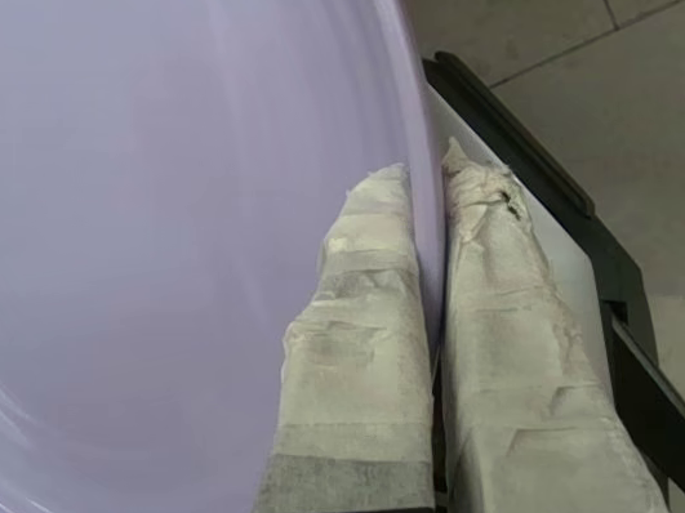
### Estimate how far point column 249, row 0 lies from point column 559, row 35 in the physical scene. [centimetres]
53.8 centimetres

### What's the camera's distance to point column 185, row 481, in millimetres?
190 millimetres

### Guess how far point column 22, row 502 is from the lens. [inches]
8.1 inches

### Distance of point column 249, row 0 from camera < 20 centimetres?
Yes

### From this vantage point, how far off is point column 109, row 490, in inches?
7.8 inches

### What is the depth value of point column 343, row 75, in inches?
5.8 inches

